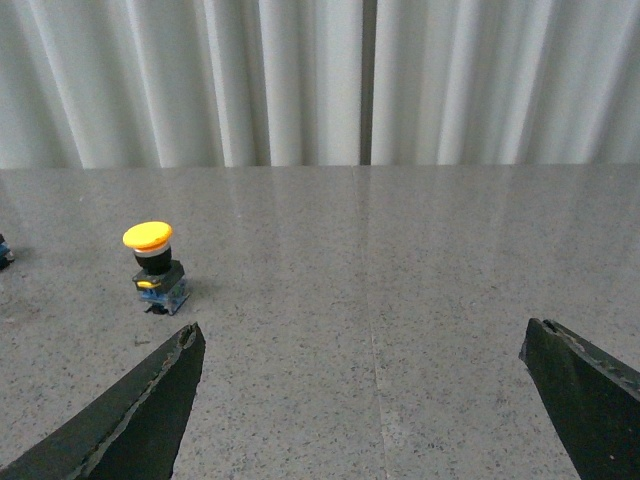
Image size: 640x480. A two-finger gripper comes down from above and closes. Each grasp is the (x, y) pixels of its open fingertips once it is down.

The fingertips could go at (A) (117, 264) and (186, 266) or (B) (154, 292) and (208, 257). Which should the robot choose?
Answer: A

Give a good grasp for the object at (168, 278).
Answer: [[117, 270], [190, 253]]

